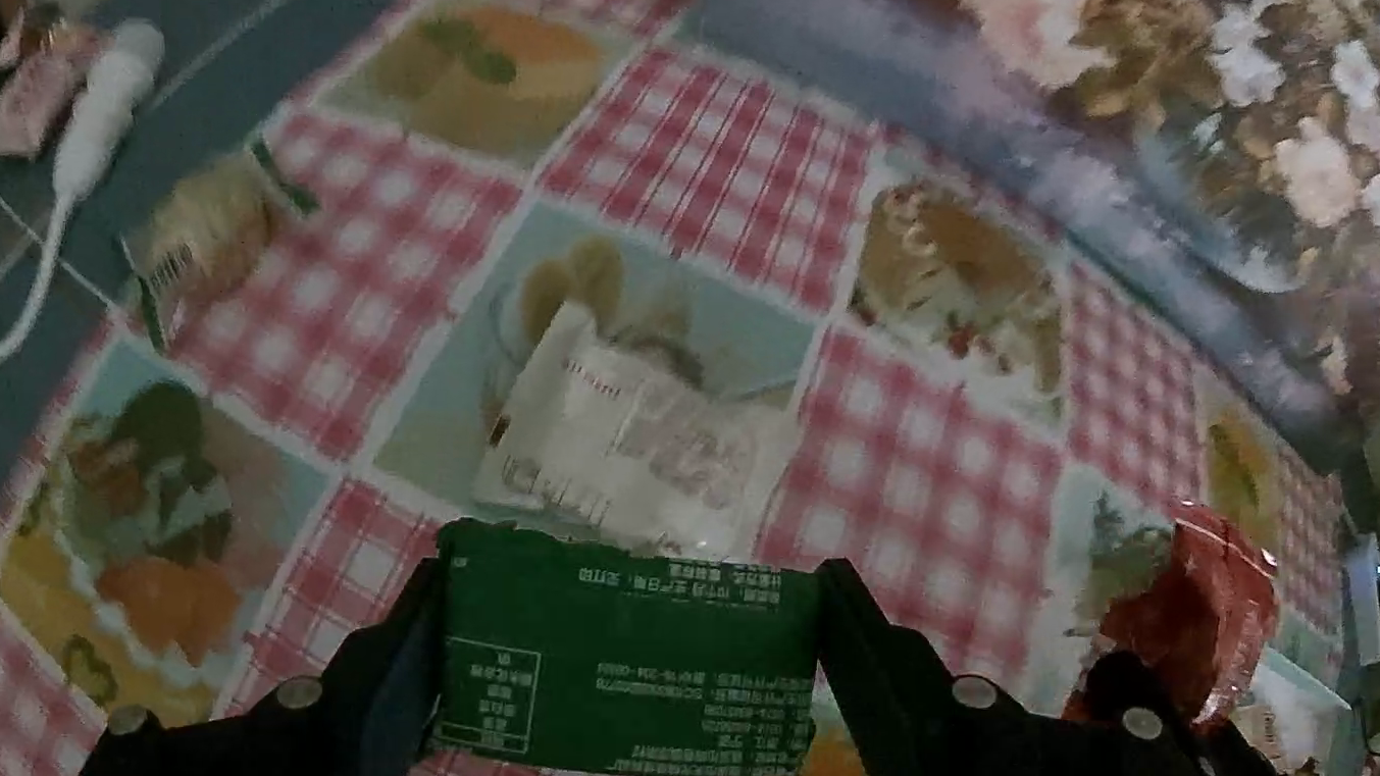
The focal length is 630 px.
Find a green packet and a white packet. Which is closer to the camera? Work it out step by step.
Green packet: pixel (583, 658), depth ≈ 10.0 cm
White packet: pixel (607, 441), depth ≈ 17.7 cm
Comparison: 10.0 < 17.7
Closer to the camera: green packet
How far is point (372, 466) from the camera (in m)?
0.182
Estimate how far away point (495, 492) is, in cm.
17.8
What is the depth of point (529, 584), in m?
0.103
